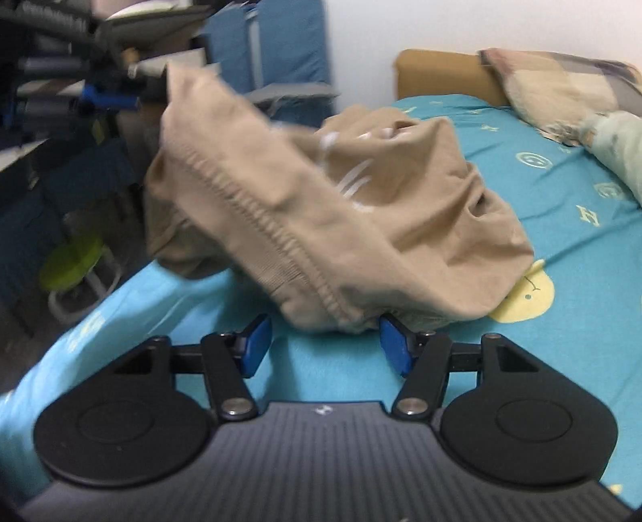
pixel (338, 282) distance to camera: 5 in.
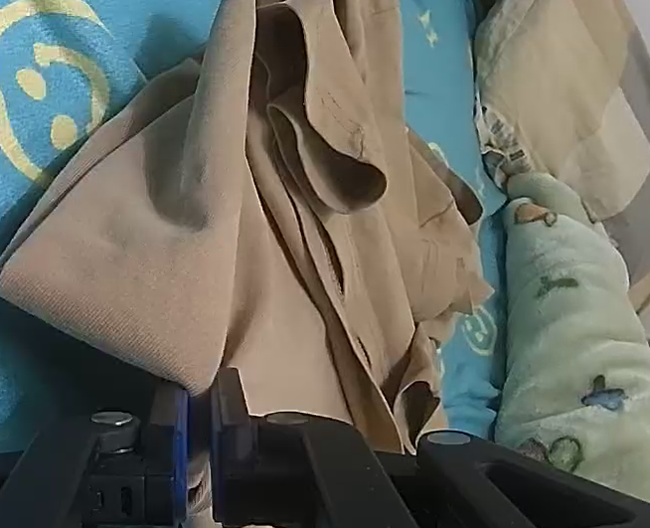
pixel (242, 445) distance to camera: 4 in.
